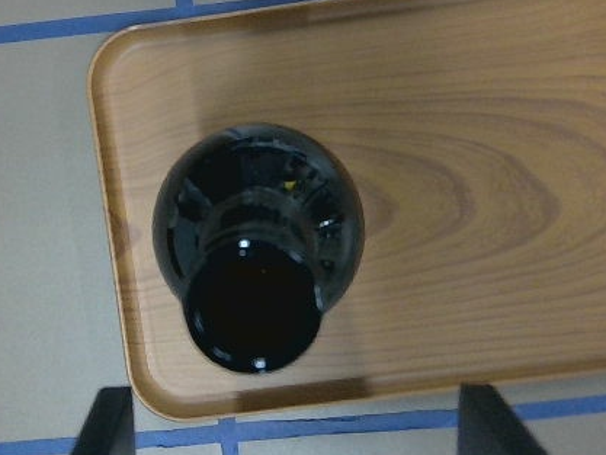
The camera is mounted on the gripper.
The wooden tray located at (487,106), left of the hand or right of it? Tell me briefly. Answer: Right, that's it.
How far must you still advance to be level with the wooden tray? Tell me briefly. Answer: Around 0.220 m forward.
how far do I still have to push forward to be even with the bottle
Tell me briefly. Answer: Roughly 0.035 m ahead of the tips.
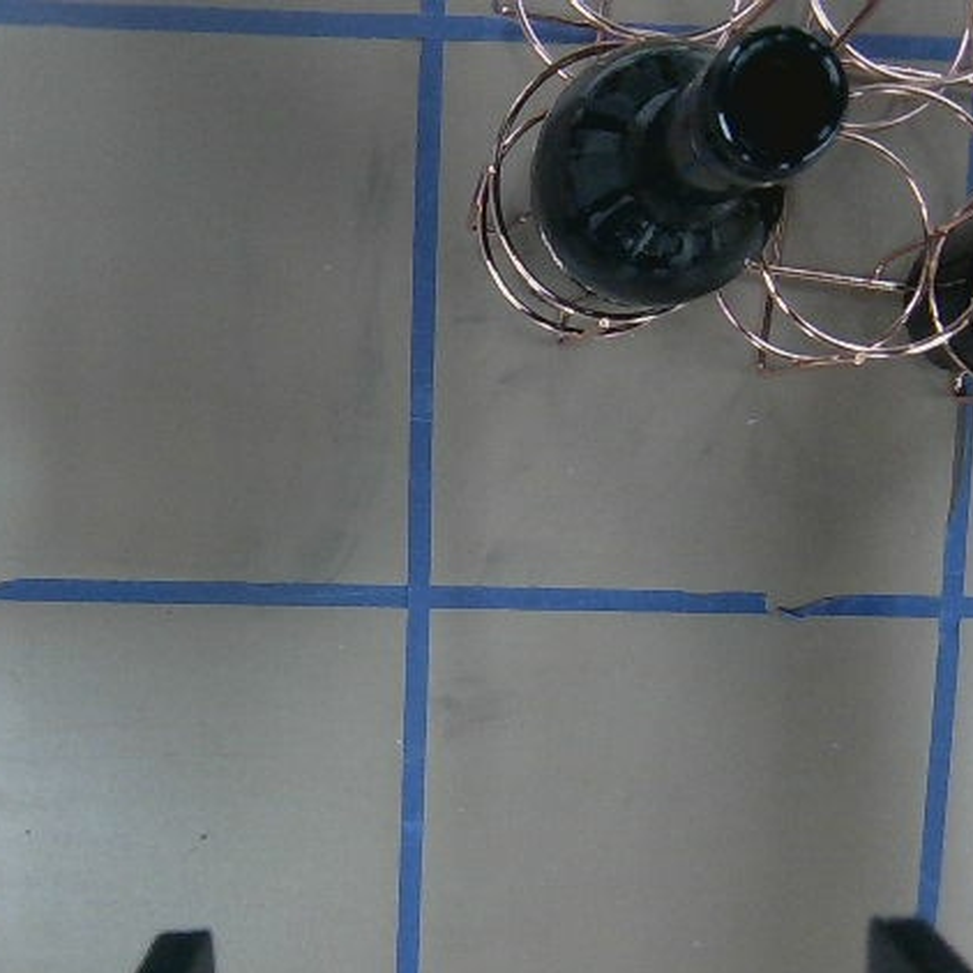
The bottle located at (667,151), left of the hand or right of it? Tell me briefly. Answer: Right, that's it.
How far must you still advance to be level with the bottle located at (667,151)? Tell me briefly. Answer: Around 0.098 m forward.
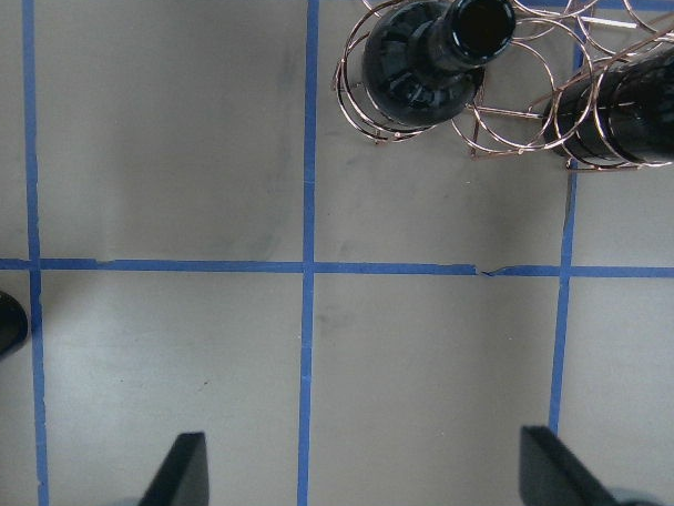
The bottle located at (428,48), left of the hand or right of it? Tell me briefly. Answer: Right, that's it.
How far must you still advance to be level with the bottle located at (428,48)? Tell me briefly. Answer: Around 0.093 m forward.
